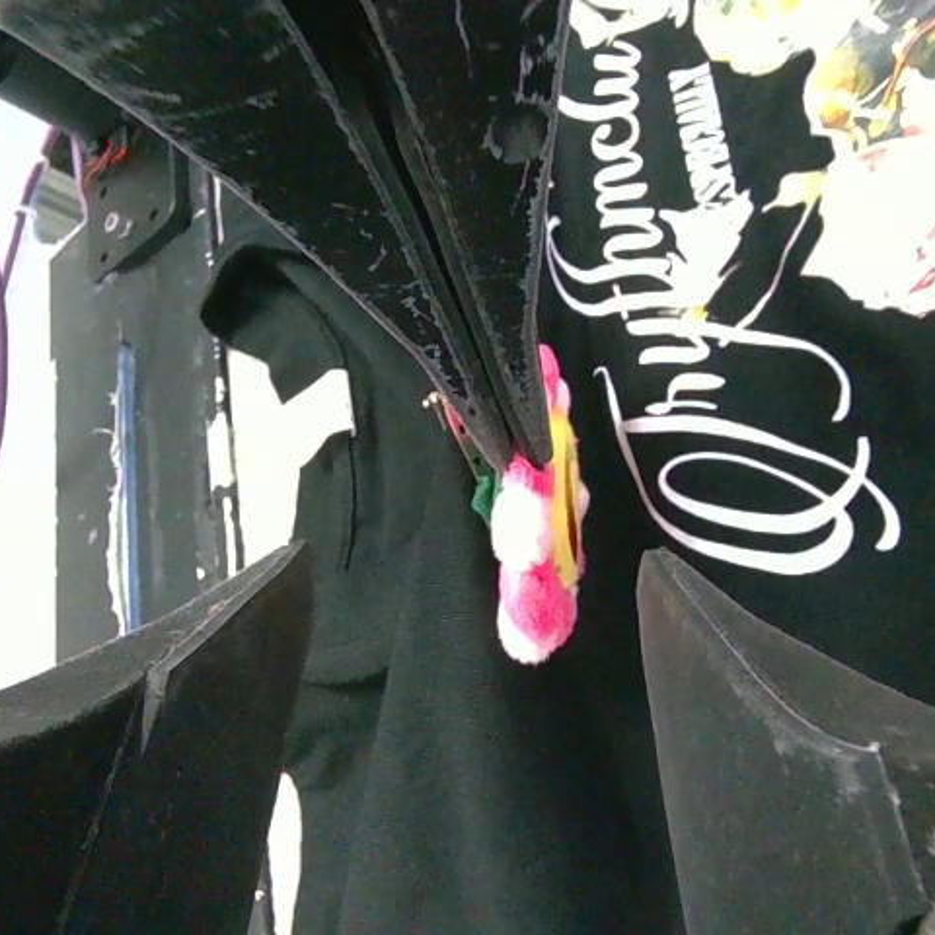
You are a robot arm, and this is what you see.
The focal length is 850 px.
Question: If a robot correctly reported which side of the brooch near x=534, y=585 the printed flowers near x=930, y=195 is on, what did it report, left or right?
Answer: Right

Question: Viewed from the camera, which direction does the brooch near x=534, y=585 move if it trades places with the printed flowers near x=930, y=195: right or left?
Answer: Right

Question: If the photo were read like a map with north at the top, which of the brooch near x=534, y=585 or the printed flowers near x=930, y=195 would be further north?
Answer: The printed flowers

